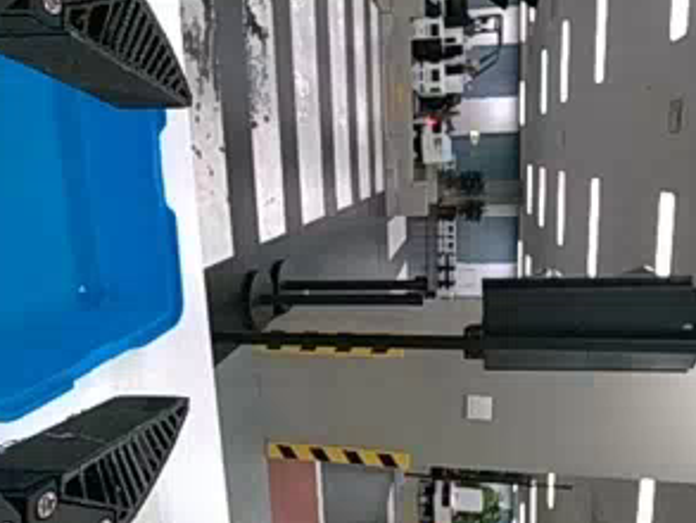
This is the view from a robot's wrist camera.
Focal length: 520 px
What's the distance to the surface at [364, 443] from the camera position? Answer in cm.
273

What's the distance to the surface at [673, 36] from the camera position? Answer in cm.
373

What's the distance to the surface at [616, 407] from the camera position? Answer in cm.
240

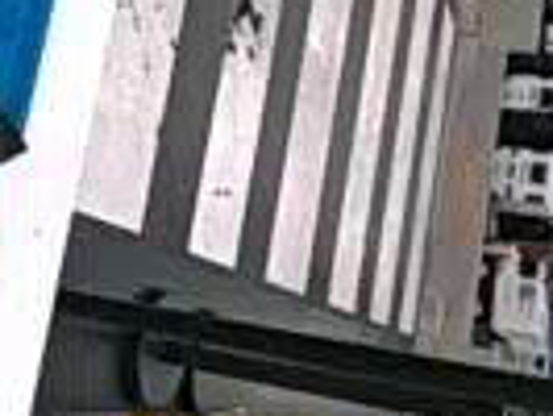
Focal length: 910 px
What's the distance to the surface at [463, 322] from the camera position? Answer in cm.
736

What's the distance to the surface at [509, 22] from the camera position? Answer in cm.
693

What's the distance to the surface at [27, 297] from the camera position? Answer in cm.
48

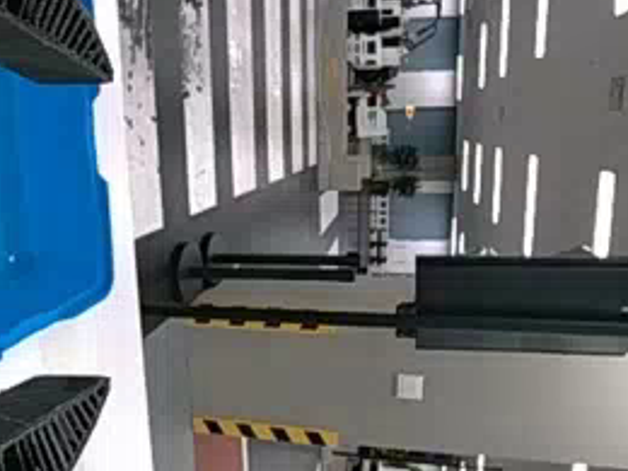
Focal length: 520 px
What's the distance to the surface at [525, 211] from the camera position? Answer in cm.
648

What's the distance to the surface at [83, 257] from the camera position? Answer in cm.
52

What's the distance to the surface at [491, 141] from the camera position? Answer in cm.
851

